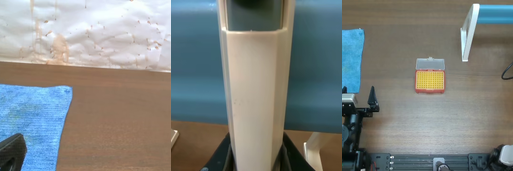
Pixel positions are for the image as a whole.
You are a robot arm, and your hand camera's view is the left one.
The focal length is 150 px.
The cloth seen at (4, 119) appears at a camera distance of 33 centimeters.
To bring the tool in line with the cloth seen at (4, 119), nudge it left.
